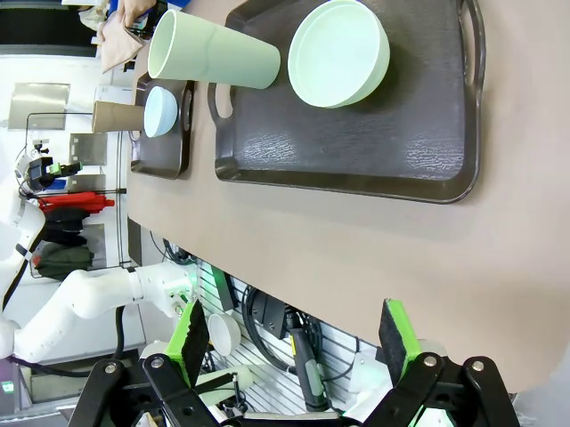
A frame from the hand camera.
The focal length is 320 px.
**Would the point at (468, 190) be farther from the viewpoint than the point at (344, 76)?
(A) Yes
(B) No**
(B)

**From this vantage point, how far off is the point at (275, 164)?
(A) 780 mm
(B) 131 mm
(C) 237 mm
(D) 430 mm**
(D)

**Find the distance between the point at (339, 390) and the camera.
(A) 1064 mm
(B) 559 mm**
(B)

